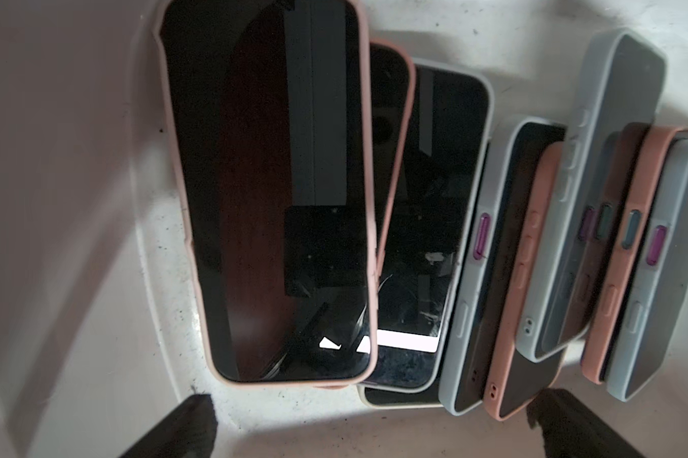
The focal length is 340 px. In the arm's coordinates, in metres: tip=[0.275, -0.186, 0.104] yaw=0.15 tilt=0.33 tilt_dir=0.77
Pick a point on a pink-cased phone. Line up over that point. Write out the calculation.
Pink-cased phone: pixel (264, 178)
Going straight down, the gripper lands at: (344, 305)
Gap right in the image ~ -0.029 m
Gap up in the image ~ 0.052 m
Image right, in the arm's axes = (cos(yaw), sin(yaw)) = (cos(0.15), sin(0.15)) = (0.989, 0.149)
Image up, in the arm's axes = (-sin(yaw), cos(yaw)) = (-0.149, 0.989)
Move = gap right * image right + gap up * image up = -0.029 * (0.989, 0.149) + 0.052 * (-0.149, 0.989) = (-0.036, 0.047) m
Target = tip + move = (0.275, -0.186) + (-0.036, 0.047) = (0.239, -0.139) m
Length of the move = sqrt((-0.036)**2 + 0.047**2) = 0.059 m
Lined up to begin with (within 0.02 m)? 0.059 >= 0.02, so no
